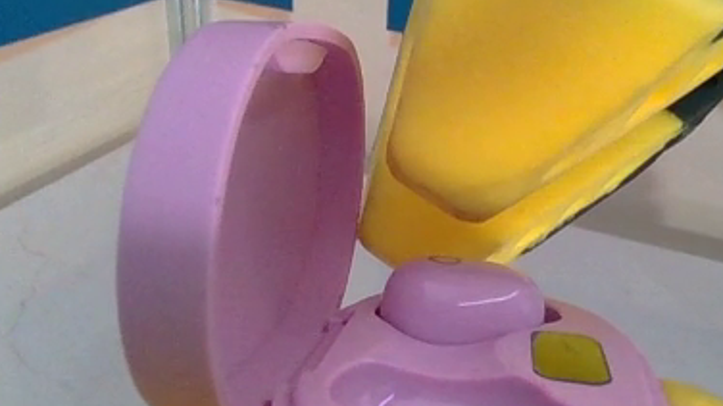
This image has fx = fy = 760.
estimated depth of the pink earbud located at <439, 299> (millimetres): 88
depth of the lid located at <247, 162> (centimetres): 8.1
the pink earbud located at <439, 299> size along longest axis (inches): 0.8
